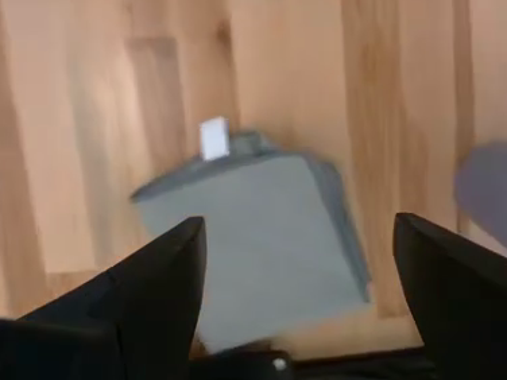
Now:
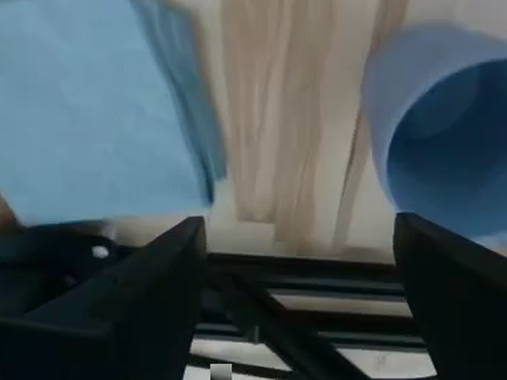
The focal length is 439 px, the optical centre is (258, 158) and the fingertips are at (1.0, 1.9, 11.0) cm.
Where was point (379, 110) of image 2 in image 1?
[485, 213]
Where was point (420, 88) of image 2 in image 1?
out of view
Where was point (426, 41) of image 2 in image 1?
[499, 155]
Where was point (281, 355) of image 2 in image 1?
out of view
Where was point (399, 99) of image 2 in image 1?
[504, 201]
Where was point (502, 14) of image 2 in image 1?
out of view
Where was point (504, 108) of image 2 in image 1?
out of view
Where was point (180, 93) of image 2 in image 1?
[336, 221]
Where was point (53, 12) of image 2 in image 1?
[250, 177]
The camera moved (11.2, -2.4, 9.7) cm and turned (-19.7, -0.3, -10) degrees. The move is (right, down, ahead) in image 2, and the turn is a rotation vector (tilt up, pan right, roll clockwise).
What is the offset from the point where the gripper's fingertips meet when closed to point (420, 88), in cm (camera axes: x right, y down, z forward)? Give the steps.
Match in image 1: out of view, so can't triangulate
Depth by eye ≈ 17.0 cm
Right of the camera = (x − centre x) × depth / focal length = (420 − 258) × 17.0 / 439 = 6.3 cm
Down from the camera = (y − centre y) × depth / focal length = (88 − 158) × 17.0 / 439 = -2.7 cm
From the fingertips = (right, down, depth) − fingertips = (6.3, -2.7, 17.0) − (1.0, 1.9, 11.0) = (5.3, -4.6, 6.0) cm
Would closing now pinch that exact spot? no
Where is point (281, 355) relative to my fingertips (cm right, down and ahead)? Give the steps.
Match in image 1: out of view, so can't triangulate
Depth by eye ≈ 27.8 cm
Right of the camera = (x − centre x) × depth / focal length = (281 − 258) × 27.8 / 439 = 1.5 cm
Down from the camera = (y − centre y) × depth / focal length = (355 − 158) × 27.8 / 439 = 12.5 cm
From the fingertips = (right, down, depth) − fingertips = (1.5, 12.5, 27.8) − (1.0, 1.9, 11.0) = (0.5, 10.6, 16.8) cm
Would closing now pinch that exact spot? no
